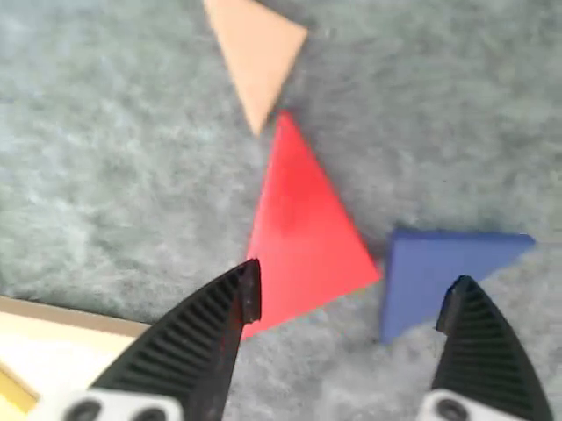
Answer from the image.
**Question:** Could you check if the point at (68, 217) is closer to the camera than 3.3 in? Return JSON.
**Answer:** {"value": false}

**Question:** If I'm looking through this camera, how far away is the point at (393, 71) in inches? Return JSON.
**Answer:** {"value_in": 4.8}

**Question:** Say whether the point at (328, 306) is located less than 4.9 in from the camera that shot this. Return JSON.
**Answer:** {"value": false}

**Question:** how far is the point at (41, 252) from the point at (68, 85) in real life
In inches, please. Return JSON.
**Answer:** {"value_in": 2.6}

